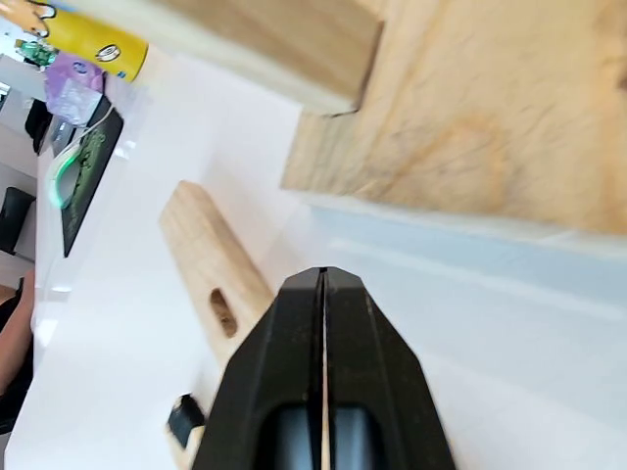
**how about the point at 353,33, is it farther than 200 mm from the camera**
no

**Can you tell me which is farther away, the point at 298,229 or the point at 391,223?**
the point at 298,229

**Is it the point at 574,151 or the point at 414,26 that's closer to the camera?**
the point at 574,151

**Is the point at 415,125 out past 200 mm from the camera?**
no

**Find the depth of the point at 569,91.**
about 74 mm

